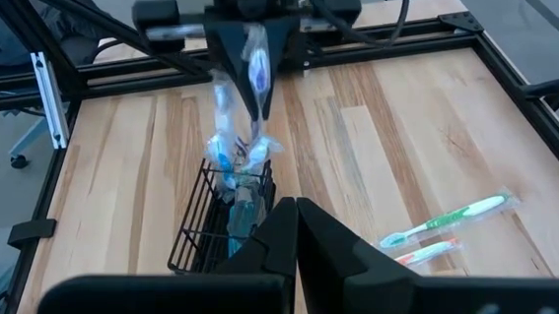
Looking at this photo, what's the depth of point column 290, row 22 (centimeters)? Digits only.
25

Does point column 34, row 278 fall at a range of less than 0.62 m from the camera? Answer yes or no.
yes

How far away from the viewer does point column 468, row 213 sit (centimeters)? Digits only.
41

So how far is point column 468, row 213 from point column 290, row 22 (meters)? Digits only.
0.33

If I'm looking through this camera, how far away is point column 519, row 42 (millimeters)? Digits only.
1928

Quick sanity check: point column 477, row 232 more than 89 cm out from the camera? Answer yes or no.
no

